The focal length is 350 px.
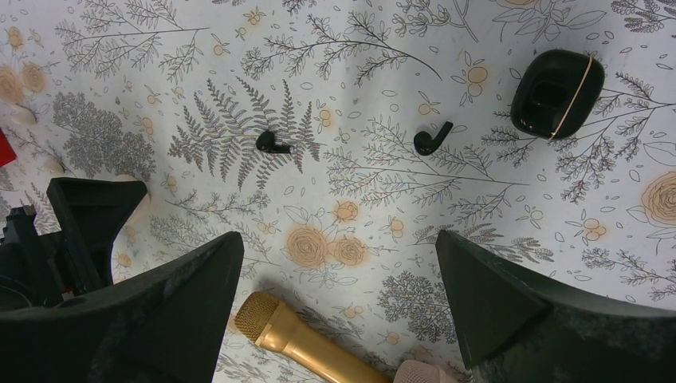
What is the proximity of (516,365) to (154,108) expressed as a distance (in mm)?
348

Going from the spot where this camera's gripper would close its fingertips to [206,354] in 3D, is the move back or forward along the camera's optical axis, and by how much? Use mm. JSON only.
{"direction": "back", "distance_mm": 40}

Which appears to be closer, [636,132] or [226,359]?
[636,132]

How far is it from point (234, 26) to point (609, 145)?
0.952 ft

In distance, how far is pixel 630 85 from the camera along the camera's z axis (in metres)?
0.22

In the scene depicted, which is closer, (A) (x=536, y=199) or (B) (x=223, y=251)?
(B) (x=223, y=251)

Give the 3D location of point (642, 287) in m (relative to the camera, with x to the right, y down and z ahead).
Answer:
(0.223, 0.068, 0.253)

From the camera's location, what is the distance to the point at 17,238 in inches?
9.92

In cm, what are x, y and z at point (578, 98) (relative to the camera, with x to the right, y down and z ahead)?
(14.4, -5.9, 20.8)

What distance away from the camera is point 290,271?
1.114 feet

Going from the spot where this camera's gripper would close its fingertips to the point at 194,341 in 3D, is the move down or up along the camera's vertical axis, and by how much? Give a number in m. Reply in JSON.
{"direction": "down", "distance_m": 0.025}

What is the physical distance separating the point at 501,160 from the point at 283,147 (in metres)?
0.17

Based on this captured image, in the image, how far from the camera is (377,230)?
29.9 centimetres

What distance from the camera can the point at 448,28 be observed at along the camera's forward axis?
9.27 inches

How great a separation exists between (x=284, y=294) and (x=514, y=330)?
0.29 meters

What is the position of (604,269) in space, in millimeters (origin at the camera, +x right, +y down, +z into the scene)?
(198, 56, 257)

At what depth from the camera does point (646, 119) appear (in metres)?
0.22

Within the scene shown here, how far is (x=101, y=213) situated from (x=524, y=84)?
0.34 meters

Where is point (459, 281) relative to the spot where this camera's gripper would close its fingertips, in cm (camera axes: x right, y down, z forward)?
(4.3, 1.2, -2.8)

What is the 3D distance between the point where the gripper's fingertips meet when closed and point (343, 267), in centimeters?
17.8

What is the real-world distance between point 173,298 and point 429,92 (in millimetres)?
221

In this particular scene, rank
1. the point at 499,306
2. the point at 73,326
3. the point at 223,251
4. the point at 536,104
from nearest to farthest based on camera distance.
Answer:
the point at 73,326
the point at 499,306
the point at 223,251
the point at 536,104

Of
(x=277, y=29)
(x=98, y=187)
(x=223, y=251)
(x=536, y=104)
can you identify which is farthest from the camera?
(x=98, y=187)

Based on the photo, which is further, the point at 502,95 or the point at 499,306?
the point at 502,95

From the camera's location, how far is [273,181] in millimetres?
312

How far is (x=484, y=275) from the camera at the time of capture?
10.0 cm

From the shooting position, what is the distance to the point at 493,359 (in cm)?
9.5
